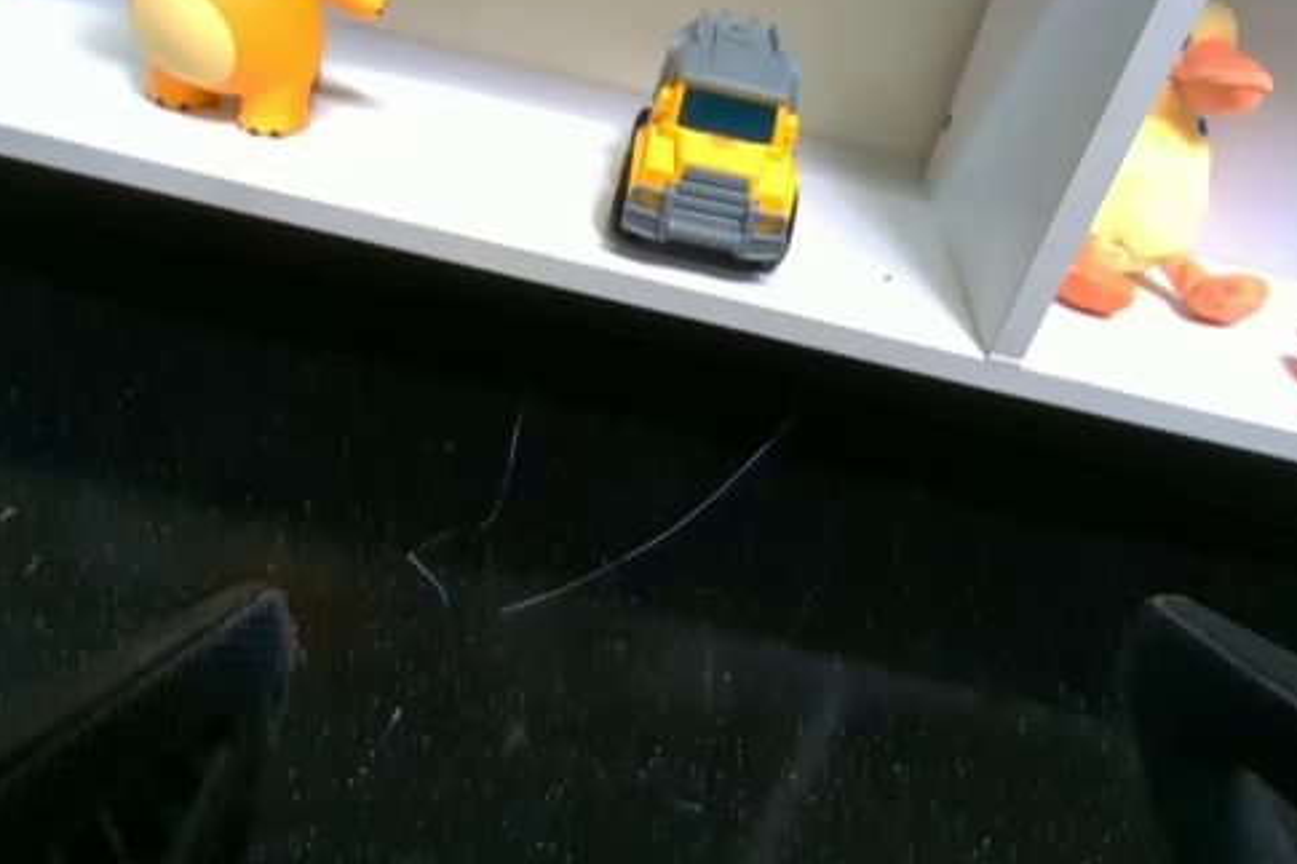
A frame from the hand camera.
Prompt: Was the camera aimed too far left to have the yellow duck centred?
Response: yes

Prompt: After a pan to centre the yellow duck that goes twice as far as needed, on which side of centre does the yellow duck end up, left or right?
Response: left

